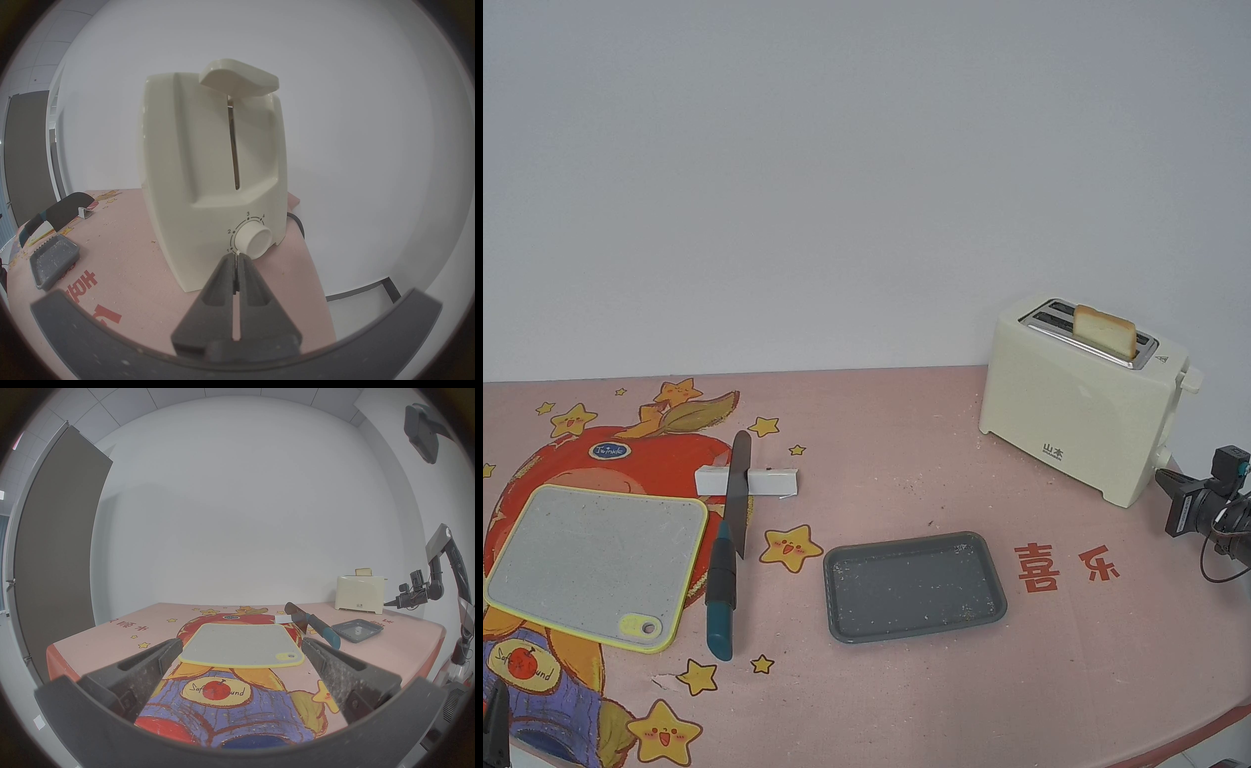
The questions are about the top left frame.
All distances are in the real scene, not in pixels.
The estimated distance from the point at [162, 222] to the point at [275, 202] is 9.2 centimetres.
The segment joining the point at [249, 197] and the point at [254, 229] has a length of 2.3 centimetres.
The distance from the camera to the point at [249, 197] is 9.5 centimetres.
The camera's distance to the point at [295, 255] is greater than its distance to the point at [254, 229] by 3.5 centimetres.
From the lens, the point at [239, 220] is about 9.1 centimetres away.
